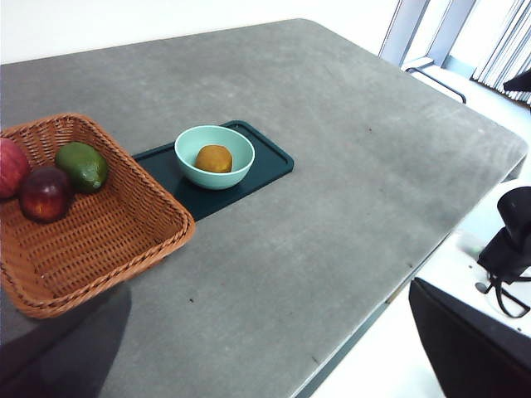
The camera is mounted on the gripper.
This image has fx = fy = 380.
With pixel x growing to the right, is the x of the orange-brown oval fruit at pixel column 214, row 157 minus the x of the green fruit at pixel column 78, row 159 negative or positive?
1) positive
2) negative
Answer: 1)
Pick the item nearer the photo's left edge: the green fruit at pixel column 78, row 159 or the orange-brown oval fruit at pixel column 214, row 157?
1) the green fruit
2) the orange-brown oval fruit
Answer: 1)
